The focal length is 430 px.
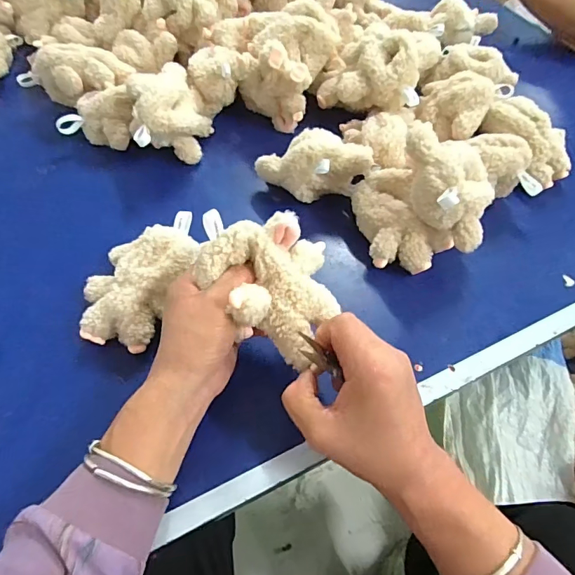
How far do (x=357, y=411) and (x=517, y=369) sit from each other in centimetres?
66.8

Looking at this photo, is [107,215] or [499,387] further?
[499,387]

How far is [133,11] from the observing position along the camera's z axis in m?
0.57

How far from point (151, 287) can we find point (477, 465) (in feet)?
2.12

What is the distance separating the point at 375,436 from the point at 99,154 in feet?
1.52

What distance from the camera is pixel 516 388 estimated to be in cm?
79.9

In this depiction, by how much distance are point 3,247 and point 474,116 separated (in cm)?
54.2

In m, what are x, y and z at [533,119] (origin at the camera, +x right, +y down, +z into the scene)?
(0.283, -0.194, 0.499)

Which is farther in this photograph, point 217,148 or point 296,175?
point 217,148

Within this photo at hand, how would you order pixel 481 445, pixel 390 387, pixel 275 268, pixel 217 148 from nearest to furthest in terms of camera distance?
pixel 390 387 < pixel 275 268 < pixel 217 148 < pixel 481 445

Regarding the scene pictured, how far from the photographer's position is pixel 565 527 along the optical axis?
36.1cm

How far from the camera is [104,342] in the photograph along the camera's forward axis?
15.40 inches

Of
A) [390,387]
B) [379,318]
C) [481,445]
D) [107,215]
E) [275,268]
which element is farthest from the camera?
[481,445]

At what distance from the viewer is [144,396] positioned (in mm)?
301

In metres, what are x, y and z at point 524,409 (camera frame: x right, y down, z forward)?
(0.430, 0.221, 0.784)

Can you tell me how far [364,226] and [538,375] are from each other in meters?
0.57

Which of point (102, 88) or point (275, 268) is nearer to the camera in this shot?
point (275, 268)

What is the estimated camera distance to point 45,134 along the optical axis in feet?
1.76

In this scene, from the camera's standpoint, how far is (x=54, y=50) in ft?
1.73

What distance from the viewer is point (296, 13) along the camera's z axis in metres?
0.55

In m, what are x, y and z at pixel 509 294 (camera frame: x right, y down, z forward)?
(0.228, 0.007, 0.444)

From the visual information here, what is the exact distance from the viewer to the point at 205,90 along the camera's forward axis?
1.769 ft

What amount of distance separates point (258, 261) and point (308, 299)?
49mm
